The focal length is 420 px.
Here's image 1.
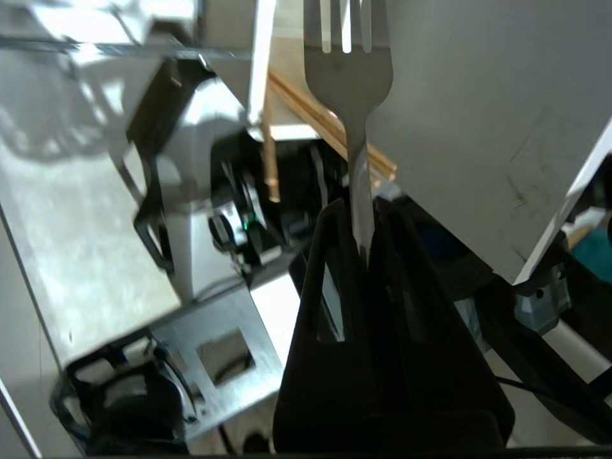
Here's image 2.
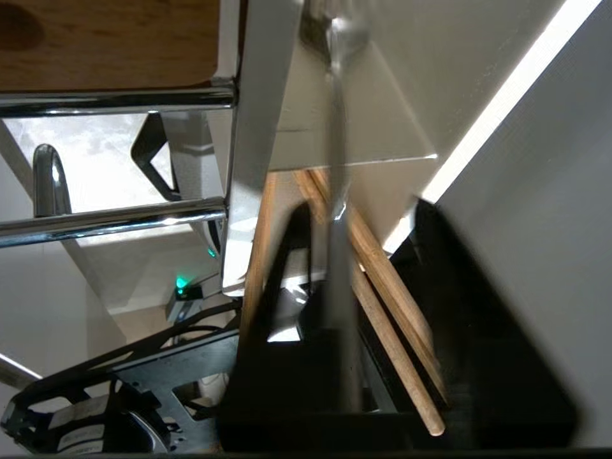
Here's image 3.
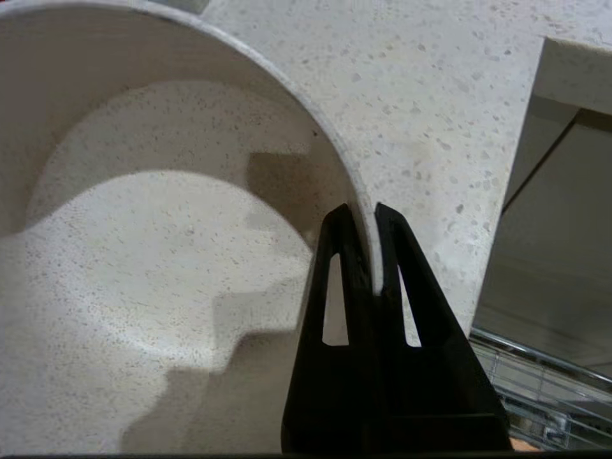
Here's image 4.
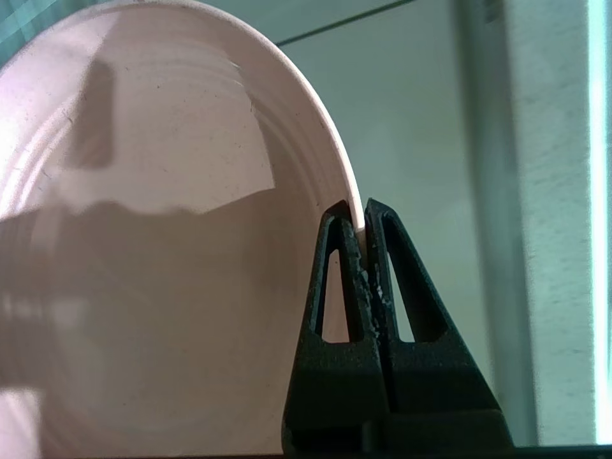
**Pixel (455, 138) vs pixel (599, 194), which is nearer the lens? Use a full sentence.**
Comparing how far pixel (455, 138) and pixel (599, 194) are from the camera, the nearer is pixel (599, 194).

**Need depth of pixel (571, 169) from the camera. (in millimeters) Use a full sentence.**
From the lens, pixel (571, 169) is about 222 millimetres away.

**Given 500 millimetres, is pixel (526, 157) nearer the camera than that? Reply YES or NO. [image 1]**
YES.

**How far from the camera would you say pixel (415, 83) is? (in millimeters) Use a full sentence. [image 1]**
The camera is separated from pixel (415, 83) by 315 millimetres.

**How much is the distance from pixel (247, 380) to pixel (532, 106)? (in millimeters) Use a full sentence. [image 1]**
In the real scene, pixel (247, 380) and pixel (532, 106) are separated by 418 millimetres, point to point.

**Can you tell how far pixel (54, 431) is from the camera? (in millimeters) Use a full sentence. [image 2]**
Seen from the camera, pixel (54, 431) lies at a depth of 390 millimetres.

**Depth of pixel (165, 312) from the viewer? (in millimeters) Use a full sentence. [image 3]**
The range from the camera to pixel (165, 312) is 170 millimetres.

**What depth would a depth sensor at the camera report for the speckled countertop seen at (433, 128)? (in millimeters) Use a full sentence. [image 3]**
The camera's distance to the speckled countertop seen at (433, 128) comes out to 183 millimetres.

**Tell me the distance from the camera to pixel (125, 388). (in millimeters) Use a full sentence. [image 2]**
As far as I can tell, pixel (125, 388) is 398 millimetres from the camera.

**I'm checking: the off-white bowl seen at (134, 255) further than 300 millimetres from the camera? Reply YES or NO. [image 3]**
NO.

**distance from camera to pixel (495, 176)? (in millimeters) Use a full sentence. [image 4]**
The camera sees pixel (495, 176) at a depth of 271 millimetres.

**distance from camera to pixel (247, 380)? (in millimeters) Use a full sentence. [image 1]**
Measured from the camera, pixel (247, 380) is 496 millimetres away.

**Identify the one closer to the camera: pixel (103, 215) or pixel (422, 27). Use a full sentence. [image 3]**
Of pixel (103, 215) and pixel (422, 27), nearest the camera position is pixel (103, 215).

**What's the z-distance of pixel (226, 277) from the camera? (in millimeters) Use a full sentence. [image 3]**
The z-distance from the camera to pixel (226, 277) is 169 millimetres.

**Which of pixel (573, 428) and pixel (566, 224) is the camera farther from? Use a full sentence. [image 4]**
Of pixel (573, 428) and pixel (566, 224), the one sitting further away is pixel (573, 428).

